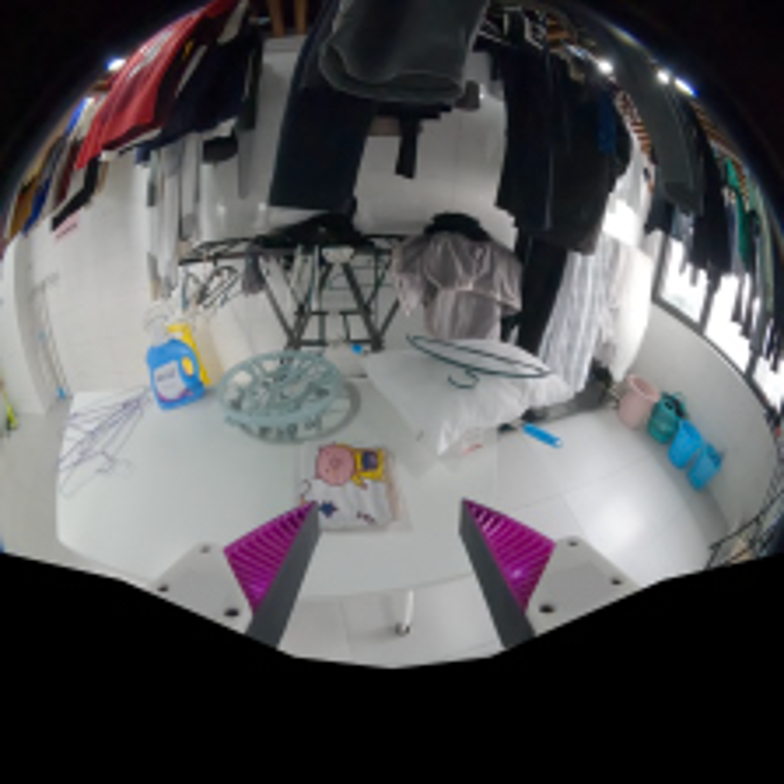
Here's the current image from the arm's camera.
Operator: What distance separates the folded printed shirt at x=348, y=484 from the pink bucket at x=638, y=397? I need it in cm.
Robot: 266.2 centimetres
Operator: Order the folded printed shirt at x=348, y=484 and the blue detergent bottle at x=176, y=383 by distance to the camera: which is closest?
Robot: the folded printed shirt
